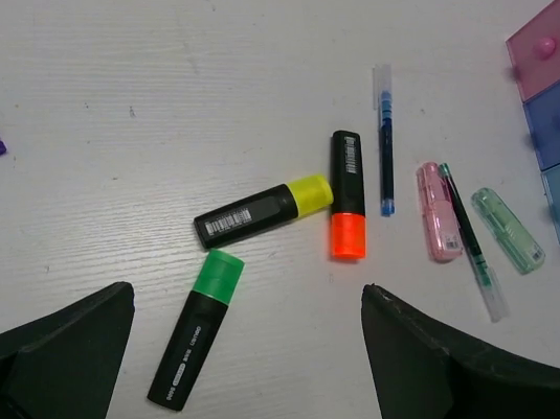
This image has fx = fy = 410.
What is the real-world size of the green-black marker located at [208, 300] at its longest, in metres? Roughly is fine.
0.10
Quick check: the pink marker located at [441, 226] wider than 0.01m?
yep
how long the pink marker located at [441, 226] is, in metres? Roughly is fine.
0.09
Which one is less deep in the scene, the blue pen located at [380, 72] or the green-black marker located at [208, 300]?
green-black marker
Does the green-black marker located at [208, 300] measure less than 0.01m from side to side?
nope
